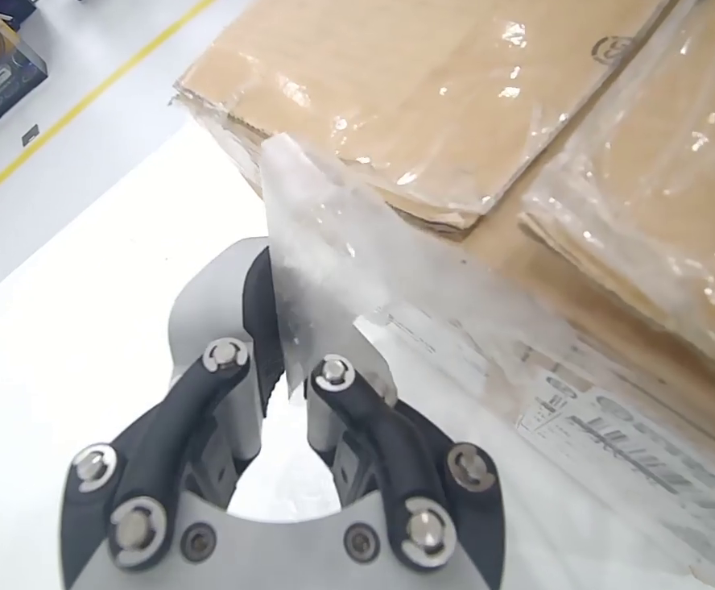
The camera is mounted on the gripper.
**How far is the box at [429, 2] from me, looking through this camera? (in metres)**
0.108 metres

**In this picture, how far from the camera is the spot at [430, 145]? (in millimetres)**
89 millimetres

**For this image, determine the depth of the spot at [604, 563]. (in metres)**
0.184 metres

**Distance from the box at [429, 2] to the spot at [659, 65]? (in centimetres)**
6.2 centimetres

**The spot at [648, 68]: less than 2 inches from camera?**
nope

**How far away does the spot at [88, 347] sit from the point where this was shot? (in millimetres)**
296 millimetres

